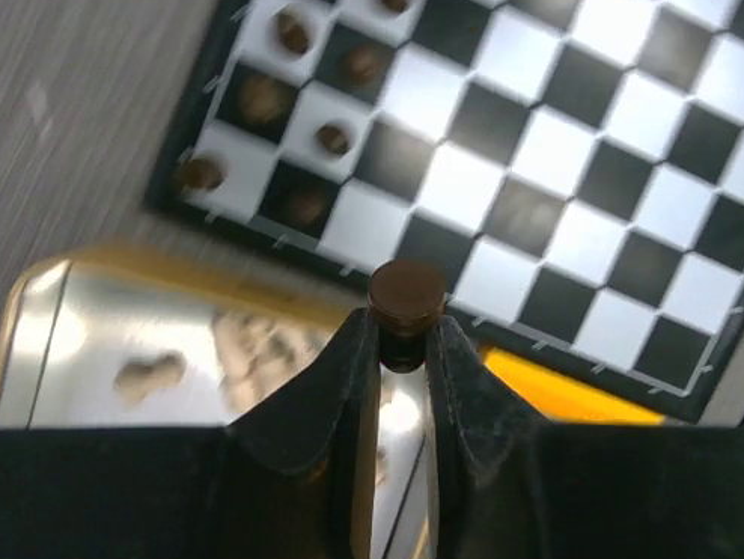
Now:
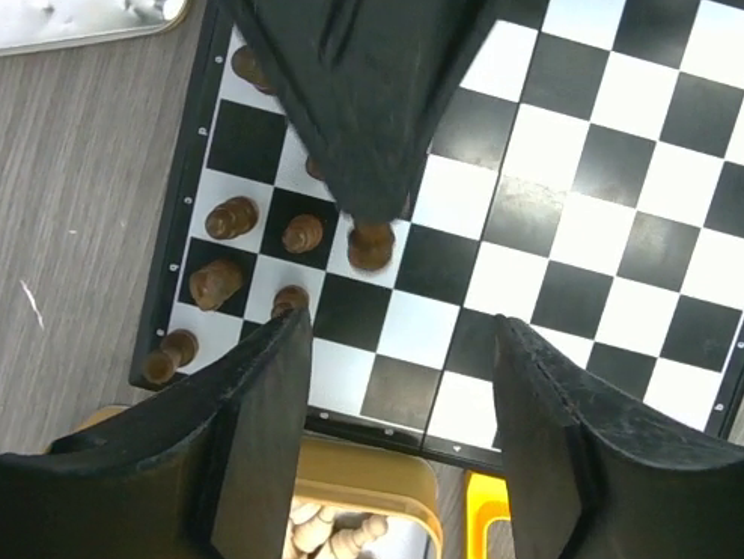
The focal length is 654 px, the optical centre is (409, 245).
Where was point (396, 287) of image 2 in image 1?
[442, 144]
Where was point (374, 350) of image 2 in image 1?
[412, 202]
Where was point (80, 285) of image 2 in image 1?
[98, 96]
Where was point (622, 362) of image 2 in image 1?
[649, 252]
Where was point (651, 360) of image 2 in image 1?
[679, 254]
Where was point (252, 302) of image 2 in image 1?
[289, 138]
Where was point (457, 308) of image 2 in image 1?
[500, 175]
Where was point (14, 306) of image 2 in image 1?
[17, 111]
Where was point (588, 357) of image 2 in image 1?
[619, 243]
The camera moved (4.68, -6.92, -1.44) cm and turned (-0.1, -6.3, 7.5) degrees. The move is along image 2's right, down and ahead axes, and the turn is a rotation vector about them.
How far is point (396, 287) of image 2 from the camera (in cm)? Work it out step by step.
Same point in image 1: (442, 144)
Lens distortion: small
Without the rotation = (442, 144) rotated by (0.1, 6.3, -7.5) degrees = (501, 134)
Shift in y = 134 - 287 = -153 px
Pixels from centre = 134 - 245 = -111 px
Depth = (focal length · move down - pixels from centre · move ahead) / shift = (654 · (-6.92) - (-111) · (-1.44)) / (-153) = (-4525.68 - 159.84) / (-153) = -4685.52 / (-153) = 30.6 cm
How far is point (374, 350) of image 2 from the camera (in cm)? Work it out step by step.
Same point in image 1: (412, 202)
Lens distortion: small
Without the rotation = (412, 202) rotated by (0.1, 6.3, -7.5) degrees = (478, 196)
Shift in y = 196 - 350 = -154 px
Pixels from centre = 196 - 245 = -49 px
Depth = (focal length · move down - pixels from centre · move ahead) / shift = (654 · (-6.92) - (-49) · (-1.44)) / (-154) = (-4525.68 - 70.56) / (-154) = -4596.24 / (-154) = 29.8 cm
